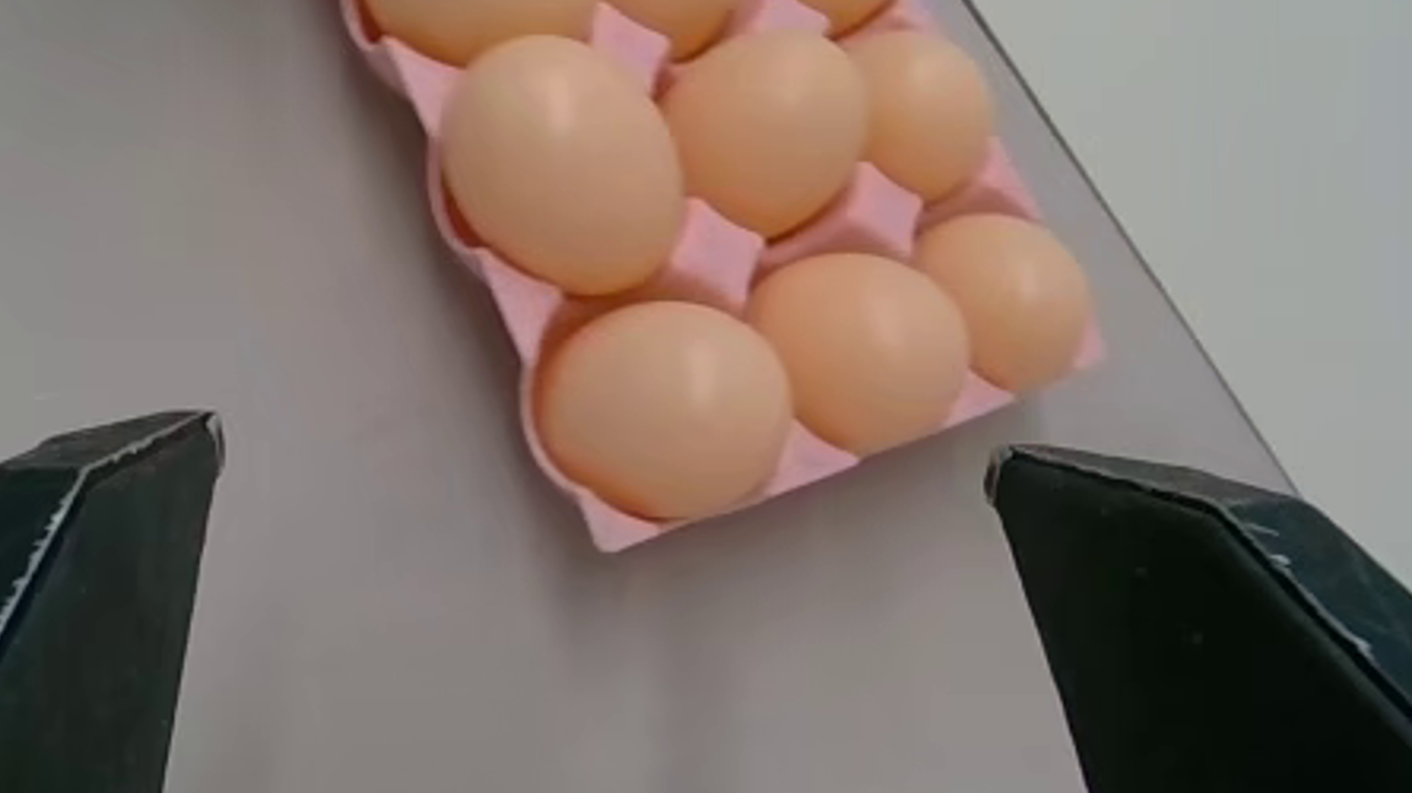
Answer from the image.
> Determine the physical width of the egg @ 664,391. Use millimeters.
Best guess: 44 millimeters.
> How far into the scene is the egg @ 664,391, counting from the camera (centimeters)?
21.3 centimeters.
